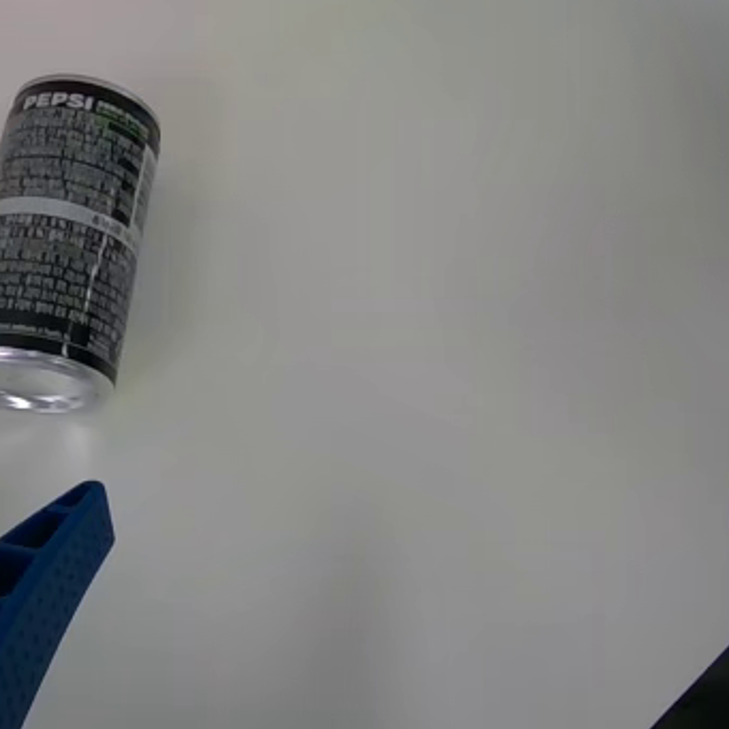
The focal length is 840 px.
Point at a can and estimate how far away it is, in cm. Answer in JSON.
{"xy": [43, 291], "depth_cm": 25.2}
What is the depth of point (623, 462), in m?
0.312
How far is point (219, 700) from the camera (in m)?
0.246
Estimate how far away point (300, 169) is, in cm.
34.5
